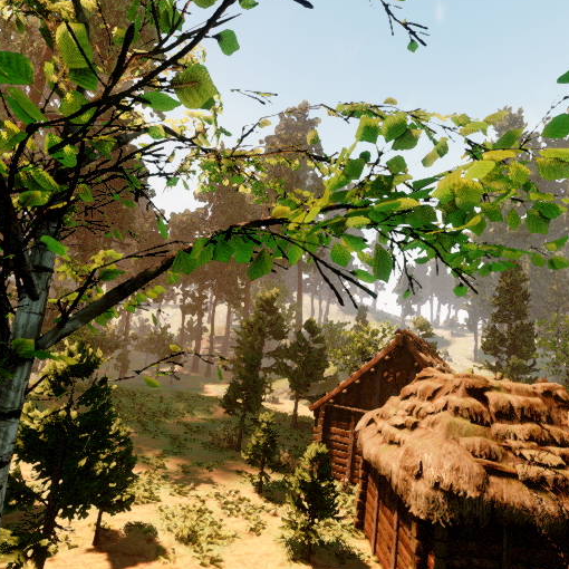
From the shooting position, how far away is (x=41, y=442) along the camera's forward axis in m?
8.37

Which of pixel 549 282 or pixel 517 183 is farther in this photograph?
pixel 549 282

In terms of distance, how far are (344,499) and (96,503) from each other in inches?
466

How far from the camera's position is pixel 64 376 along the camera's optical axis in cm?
840

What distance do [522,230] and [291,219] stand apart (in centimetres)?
9332

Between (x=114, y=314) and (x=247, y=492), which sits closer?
(x=114, y=314)

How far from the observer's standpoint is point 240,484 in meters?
17.0

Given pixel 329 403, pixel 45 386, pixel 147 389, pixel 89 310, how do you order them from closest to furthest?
1. pixel 89 310
2. pixel 45 386
3. pixel 329 403
4. pixel 147 389

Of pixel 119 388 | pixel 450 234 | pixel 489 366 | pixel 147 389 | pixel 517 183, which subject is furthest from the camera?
pixel 489 366

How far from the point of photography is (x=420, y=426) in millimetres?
10916

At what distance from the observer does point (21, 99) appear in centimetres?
238

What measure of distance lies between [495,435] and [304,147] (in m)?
70.5

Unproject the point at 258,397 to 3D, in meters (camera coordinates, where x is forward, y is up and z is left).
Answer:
(23.60, -7.61, 1.76)

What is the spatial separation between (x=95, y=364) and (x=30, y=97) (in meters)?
35.3

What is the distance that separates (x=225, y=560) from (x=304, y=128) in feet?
262

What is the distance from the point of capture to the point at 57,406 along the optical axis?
2446 cm

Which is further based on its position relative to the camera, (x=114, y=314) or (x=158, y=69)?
(x=114, y=314)

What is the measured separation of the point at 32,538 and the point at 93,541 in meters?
4.17

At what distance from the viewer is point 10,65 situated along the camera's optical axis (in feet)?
8.32

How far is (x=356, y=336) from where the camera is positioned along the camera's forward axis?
109 ft

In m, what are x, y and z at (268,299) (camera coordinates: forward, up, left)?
(33.70, -1.48, 1.55)

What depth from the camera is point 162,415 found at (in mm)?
28074

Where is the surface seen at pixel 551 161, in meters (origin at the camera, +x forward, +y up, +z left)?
(2.28, 0.76, -1.67)
